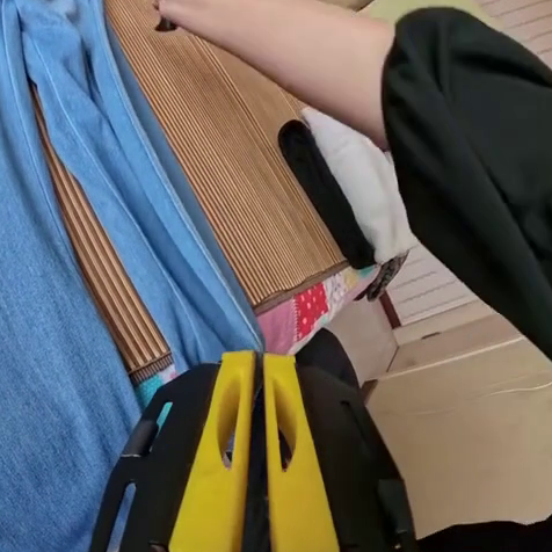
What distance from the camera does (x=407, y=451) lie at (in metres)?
1.07

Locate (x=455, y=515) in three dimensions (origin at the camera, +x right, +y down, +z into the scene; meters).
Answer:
(0.529, 0.637, 0.675)

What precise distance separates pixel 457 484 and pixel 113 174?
44.83 inches

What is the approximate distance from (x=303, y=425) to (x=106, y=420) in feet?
0.48

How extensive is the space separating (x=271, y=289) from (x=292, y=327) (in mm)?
61

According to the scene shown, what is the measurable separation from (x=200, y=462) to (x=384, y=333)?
2546mm

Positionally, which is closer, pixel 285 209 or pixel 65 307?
pixel 65 307

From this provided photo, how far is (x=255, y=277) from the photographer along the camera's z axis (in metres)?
0.37

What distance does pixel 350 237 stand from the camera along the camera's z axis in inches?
25.29

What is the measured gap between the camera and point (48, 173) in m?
0.22

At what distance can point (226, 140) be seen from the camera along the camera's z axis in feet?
1.59

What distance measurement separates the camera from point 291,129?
25.16 inches

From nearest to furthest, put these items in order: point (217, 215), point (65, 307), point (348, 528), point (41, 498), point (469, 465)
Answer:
point (348, 528)
point (41, 498)
point (65, 307)
point (217, 215)
point (469, 465)

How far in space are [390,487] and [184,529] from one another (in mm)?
50

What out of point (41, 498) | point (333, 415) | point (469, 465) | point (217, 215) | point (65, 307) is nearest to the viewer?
point (333, 415)

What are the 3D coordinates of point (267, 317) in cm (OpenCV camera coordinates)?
(-0.9, 4.5, 36.0)

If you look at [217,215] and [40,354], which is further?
[217,215]

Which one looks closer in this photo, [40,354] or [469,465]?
[40,354]

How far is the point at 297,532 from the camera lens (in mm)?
54

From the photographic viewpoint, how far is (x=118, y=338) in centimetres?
21.1

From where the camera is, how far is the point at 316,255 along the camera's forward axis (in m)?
0.54

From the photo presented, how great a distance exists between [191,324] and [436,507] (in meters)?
0.97

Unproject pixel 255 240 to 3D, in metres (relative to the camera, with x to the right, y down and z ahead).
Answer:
(-0.025, -0.045, 0.413)
